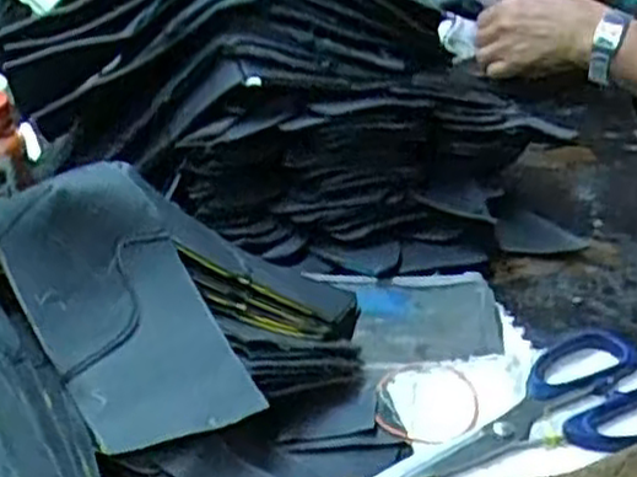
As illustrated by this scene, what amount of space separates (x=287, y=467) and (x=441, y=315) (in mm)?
164

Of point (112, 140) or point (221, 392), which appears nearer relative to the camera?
point (221, 392)

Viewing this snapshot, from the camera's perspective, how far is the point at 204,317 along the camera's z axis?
47.1cm

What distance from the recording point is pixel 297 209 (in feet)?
2.102

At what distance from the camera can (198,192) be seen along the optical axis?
0.632 m

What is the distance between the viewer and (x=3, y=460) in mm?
389

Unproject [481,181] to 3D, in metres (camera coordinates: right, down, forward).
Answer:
(0.124, -0.043, 0.687)

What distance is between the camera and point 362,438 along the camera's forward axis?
1.549 ft

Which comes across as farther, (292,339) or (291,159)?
(291,159)

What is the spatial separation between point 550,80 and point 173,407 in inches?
23.41

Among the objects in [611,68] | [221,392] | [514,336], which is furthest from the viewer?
[611,68]

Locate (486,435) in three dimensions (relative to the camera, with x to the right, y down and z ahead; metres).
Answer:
(0.089, 0.104, 0.477)

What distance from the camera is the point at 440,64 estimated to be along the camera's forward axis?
706 millimetres

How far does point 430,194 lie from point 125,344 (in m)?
0.274

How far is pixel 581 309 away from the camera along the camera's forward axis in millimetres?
594

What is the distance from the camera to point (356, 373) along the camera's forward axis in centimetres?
50.3

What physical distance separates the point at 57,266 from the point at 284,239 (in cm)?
20.8

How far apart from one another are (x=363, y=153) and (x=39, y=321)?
27.5cm

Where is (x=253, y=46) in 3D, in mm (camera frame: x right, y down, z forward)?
(-46, -137, 644)

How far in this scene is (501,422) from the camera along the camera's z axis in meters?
0.481

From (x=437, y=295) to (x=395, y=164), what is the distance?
0.114 meters

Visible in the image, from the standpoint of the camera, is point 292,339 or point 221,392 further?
point 292,339

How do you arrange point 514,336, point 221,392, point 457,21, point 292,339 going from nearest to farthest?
point 221,392 → point 292,339 → point 514,336 → point 457,21
